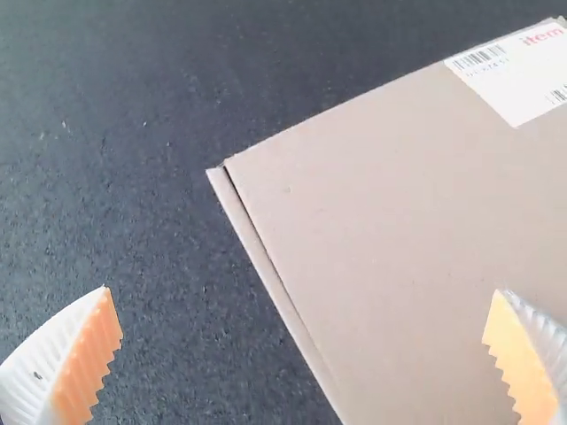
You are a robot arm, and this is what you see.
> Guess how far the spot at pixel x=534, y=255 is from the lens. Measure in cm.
14 centimetres
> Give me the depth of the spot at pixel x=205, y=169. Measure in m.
0.26 metres
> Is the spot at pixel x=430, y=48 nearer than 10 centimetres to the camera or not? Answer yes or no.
No
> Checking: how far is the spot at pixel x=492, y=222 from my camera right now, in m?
0.15 metres
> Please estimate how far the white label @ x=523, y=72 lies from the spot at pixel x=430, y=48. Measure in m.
0.12 metres
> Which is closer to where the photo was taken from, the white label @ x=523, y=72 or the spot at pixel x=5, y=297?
The white label @ x=523, y=72
